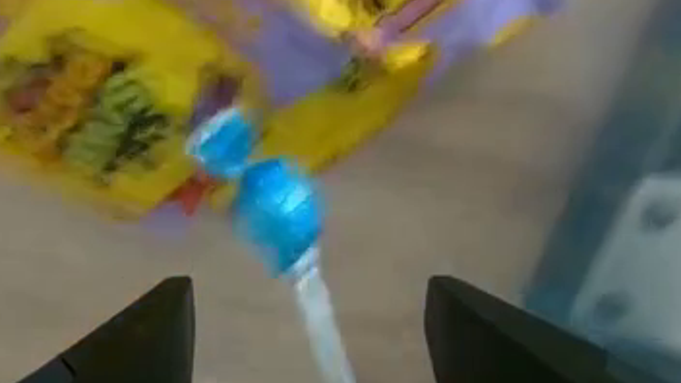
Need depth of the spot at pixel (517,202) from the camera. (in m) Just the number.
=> 0.204
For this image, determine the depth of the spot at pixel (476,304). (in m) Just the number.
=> 0.095
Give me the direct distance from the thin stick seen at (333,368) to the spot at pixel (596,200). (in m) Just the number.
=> 0.101
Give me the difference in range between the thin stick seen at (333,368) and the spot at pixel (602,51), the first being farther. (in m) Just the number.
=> 0.031
